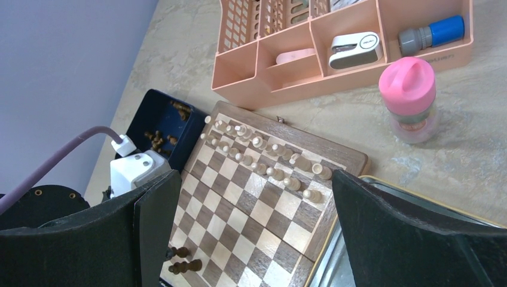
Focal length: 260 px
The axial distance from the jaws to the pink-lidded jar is 8.5 cm.
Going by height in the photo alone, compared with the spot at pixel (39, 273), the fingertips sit higher.
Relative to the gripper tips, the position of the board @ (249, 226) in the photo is lower.
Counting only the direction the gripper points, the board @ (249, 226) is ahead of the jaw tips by 6.1 cm.
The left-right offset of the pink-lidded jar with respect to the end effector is 12.2 cm right.
